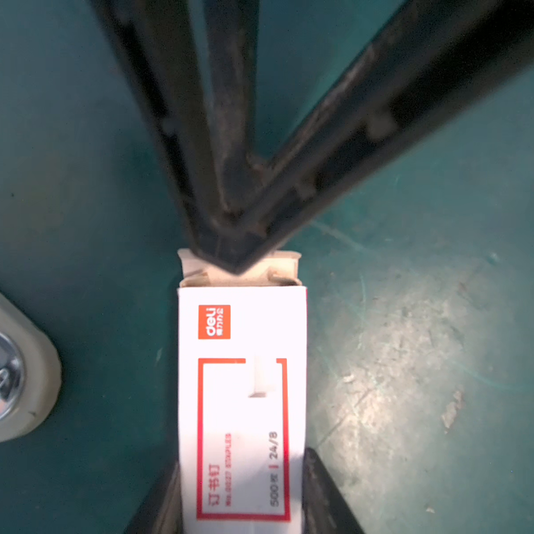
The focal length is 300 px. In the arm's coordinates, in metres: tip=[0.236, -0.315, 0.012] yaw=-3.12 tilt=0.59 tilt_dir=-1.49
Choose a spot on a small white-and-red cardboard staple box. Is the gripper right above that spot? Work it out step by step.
Small white-and-red cardboard staple box: pixel (241, 352)
Where the gripper would land: (237, 455)
Offset right in the picture ≈ 0.003 m
Offset up in the picture ≈ 0.031 m
Picture right, in the arm's axes = (cos(yaw), sin(yaw)) = (cos(-3.12), sin(-3.12)) = (-1.000, -0.022)
Picture up, in the arm's axes = (-sin(yaw), cos(yaw)) = (0.022, -1.000)
Move = offset right × picture right + offset up × picture up = 0.003 × (-1.000, -0.022) + 0.031 × (0.022, -1.000) = (-0.002, -0.031) m
Target = tip + move = (0.236, -0.315) + (-0.002, -0.031) = (0.234, -0.346) m
Length of the move = √((-0.002)² + (-0.031)²) = 0.031 m
Lined up (within 0.02 m)? 0.031 ≥ 0.02, so no
